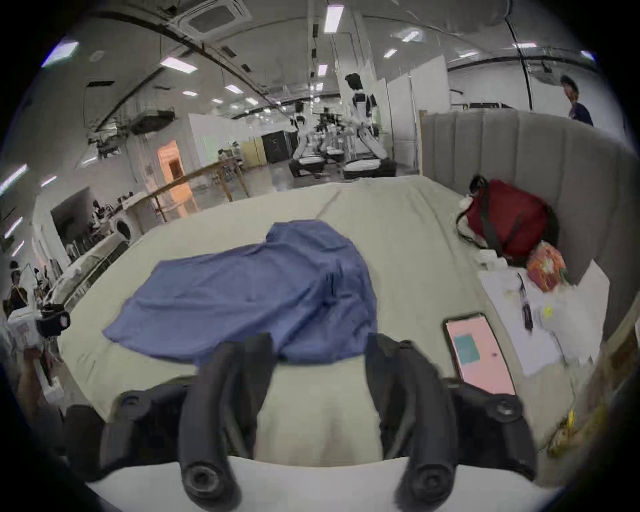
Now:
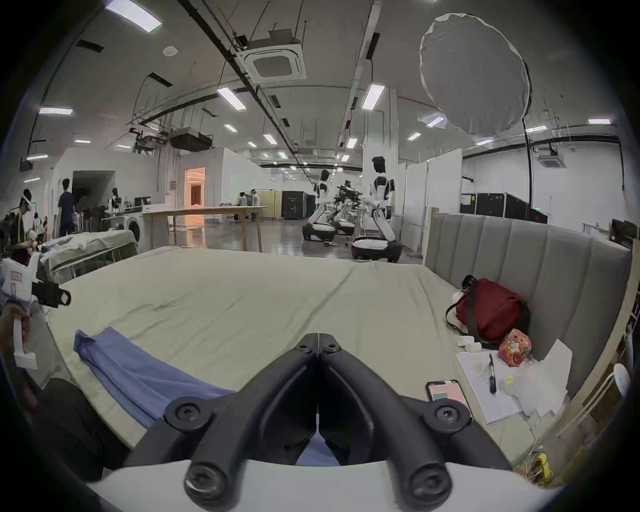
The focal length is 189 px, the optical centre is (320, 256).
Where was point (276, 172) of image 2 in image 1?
[251, 120]
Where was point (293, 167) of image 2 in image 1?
[267, 110]
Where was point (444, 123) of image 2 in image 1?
[421, 36]
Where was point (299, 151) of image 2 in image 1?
[269, 92]
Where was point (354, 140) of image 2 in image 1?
[324, 67]
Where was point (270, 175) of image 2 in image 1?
[245, 124]
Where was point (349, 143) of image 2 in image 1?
[320, 71]
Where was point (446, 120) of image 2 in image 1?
[422, 33]
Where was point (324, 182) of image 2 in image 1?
[300, 114]
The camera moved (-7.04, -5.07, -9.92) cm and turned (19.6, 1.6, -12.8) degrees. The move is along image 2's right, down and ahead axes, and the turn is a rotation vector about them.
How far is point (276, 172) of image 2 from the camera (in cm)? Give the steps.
Same point in image 1: (251, 120)
Lens distortion: too large to triangulate
Estimated depth ≈ 791.8 cm
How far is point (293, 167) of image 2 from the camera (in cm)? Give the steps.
Same point in image 1: (267, 110)
Lens distortion: too large to triangulate
Estimated depth ≈ 786.7 cm
